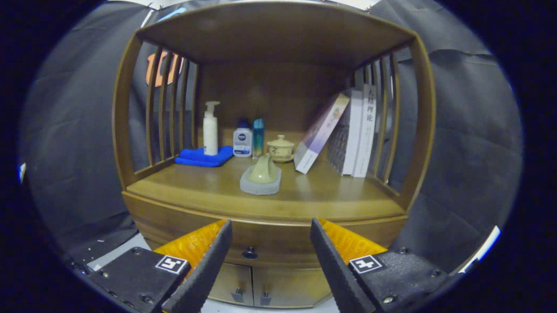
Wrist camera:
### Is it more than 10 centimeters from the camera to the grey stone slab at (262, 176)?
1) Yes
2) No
1

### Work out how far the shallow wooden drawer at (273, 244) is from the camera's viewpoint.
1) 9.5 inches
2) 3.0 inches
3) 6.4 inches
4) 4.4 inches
1

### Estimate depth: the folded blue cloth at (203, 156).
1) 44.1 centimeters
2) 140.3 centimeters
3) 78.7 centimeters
1

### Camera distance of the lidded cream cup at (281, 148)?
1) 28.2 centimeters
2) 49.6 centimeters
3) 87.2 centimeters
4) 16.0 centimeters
2

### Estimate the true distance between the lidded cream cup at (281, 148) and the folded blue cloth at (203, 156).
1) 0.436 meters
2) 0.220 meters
2

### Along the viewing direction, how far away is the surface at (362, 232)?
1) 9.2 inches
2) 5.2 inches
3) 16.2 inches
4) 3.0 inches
1

